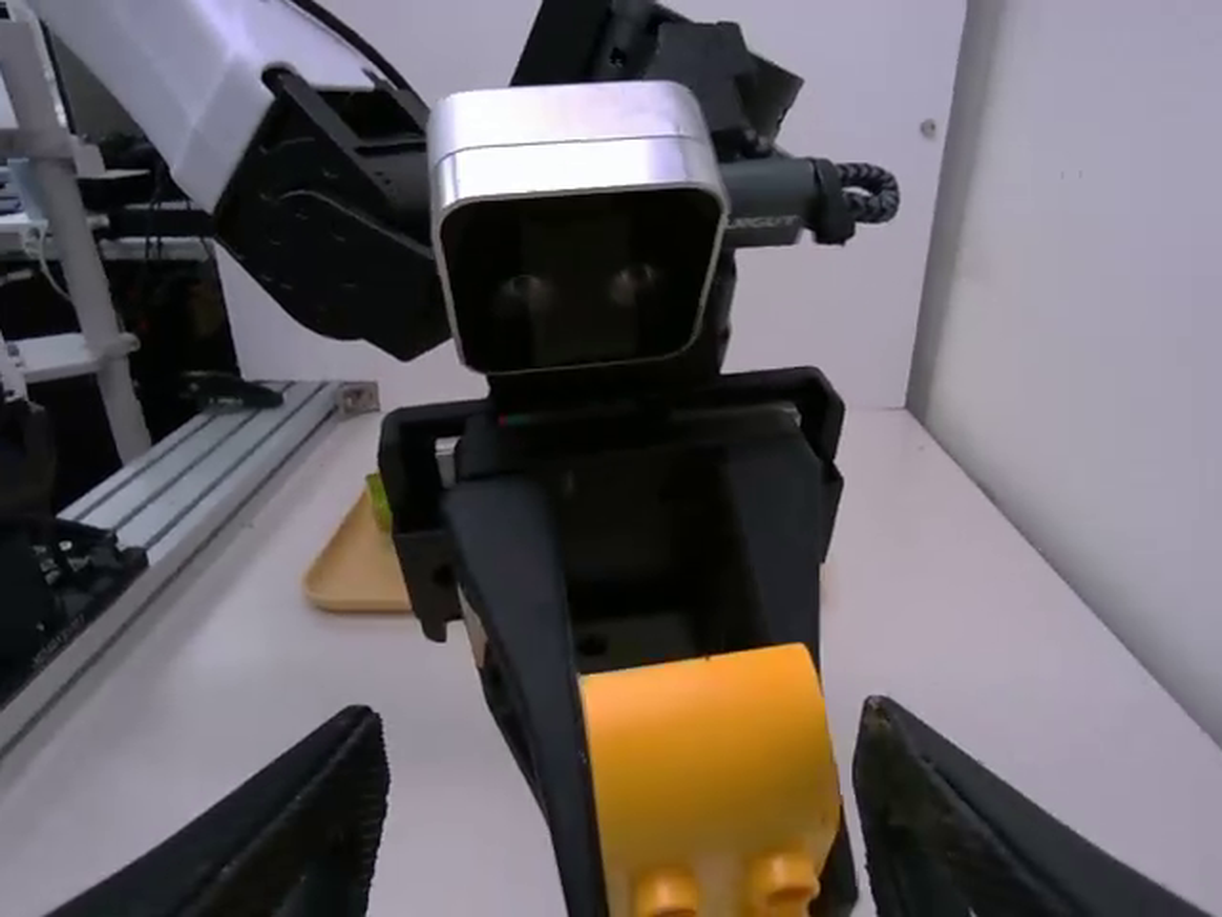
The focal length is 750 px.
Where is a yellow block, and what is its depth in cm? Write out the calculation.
Position in the image: (711, 749)
Endpoints: (596, 805), (834, 775)
Span in the image = √((834 - 596)² + (805 - 775)²) = 240 px
True span ≈ 3.2 cm
Distance = focal length · true span / span in the image = 750 · 3.2 / 240 = 10.0 cm
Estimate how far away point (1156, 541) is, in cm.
50.7
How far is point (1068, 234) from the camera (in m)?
0.60
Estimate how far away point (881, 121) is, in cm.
76.1
